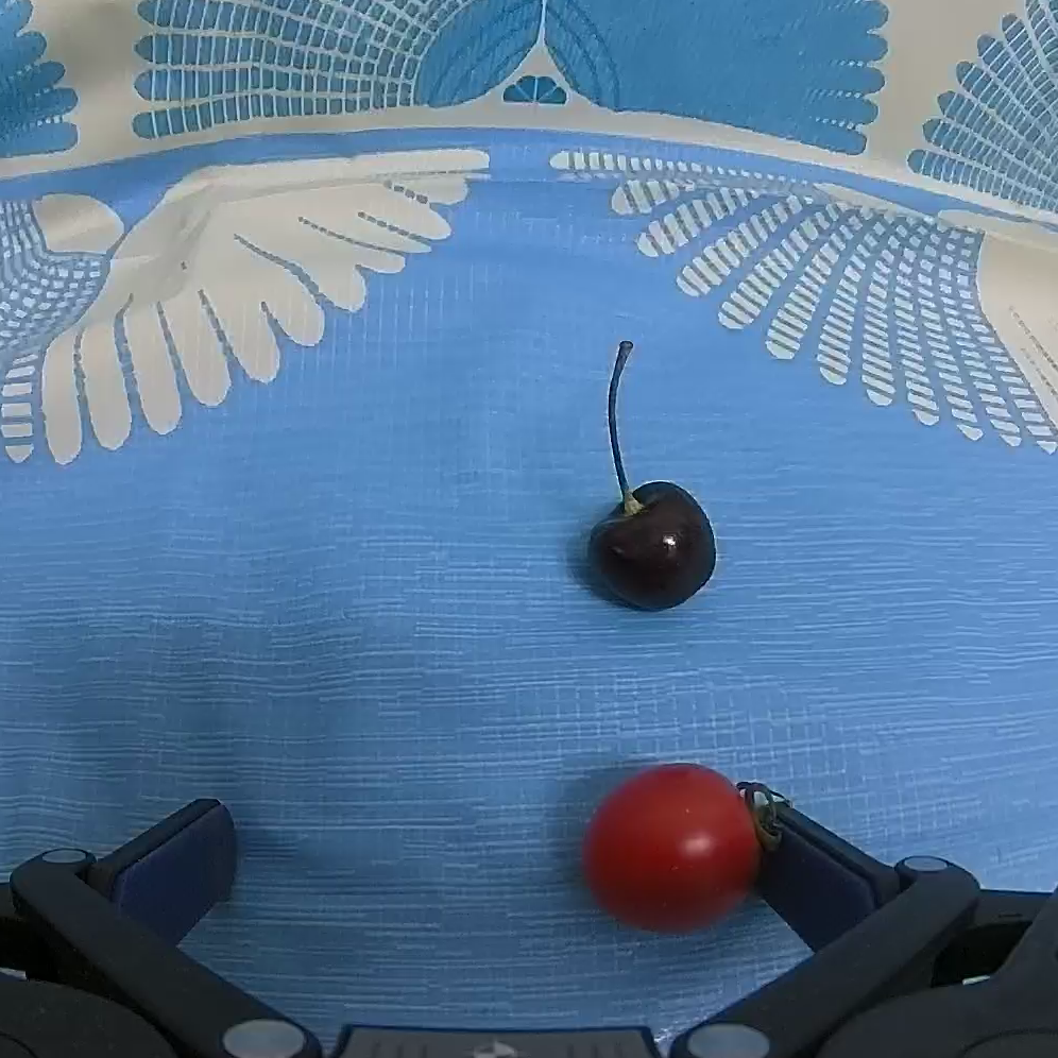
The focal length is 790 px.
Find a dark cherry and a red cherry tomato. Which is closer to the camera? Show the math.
Dark cherry: pixel (649, 550), depth ≈ 15.9 cm
Red cherry tomato: pixel (672, 842), depth ≈ 12.7 cm
Compare the depths: 12.7 < 15.9
Answer: red cherry tomato
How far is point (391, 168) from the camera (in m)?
0.226
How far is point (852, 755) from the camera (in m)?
0.155
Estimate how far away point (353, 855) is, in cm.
14.5
